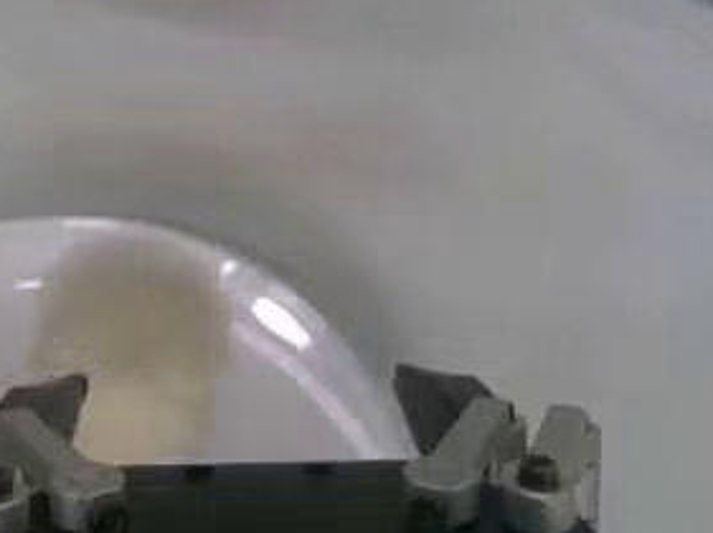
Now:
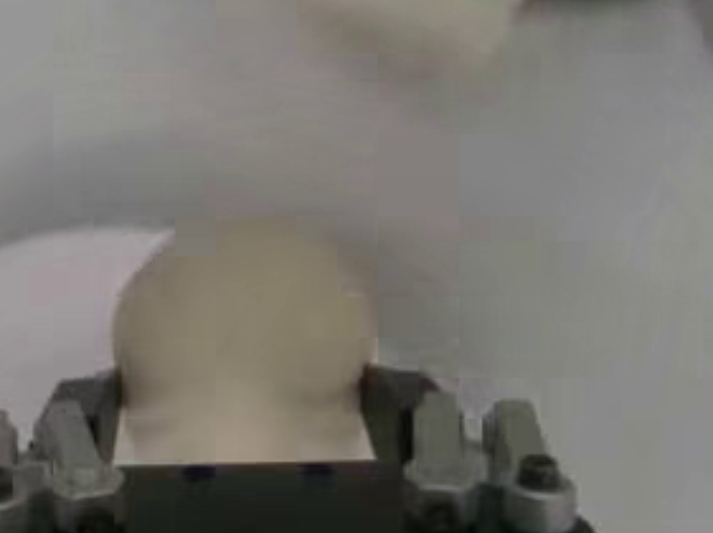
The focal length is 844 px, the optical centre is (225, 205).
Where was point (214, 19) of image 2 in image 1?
[15, 1]
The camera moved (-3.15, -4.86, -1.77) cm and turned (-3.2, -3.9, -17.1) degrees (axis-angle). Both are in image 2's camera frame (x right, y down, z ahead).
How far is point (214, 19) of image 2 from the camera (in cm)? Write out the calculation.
In image 1: (15, 1)
Lens distortion: small
Without the rotation = (15, 1) rotated by (3.2, 3.9, 17.1) degrees = (147, -91)
Shift in y = -91 − 19 = -110 px
Pixels from centre = -91 − 205 = -296 px
Depth = (focal length × move down − pixels from centre × move ahead) ÷ shift = (844 × (-4.86) − (-296) × (-1.77)) ÷ (-110) = (-4101.84 − 523.92) ÷ (-110) = -4625.76 ÷ (-110) = 42.1 cm
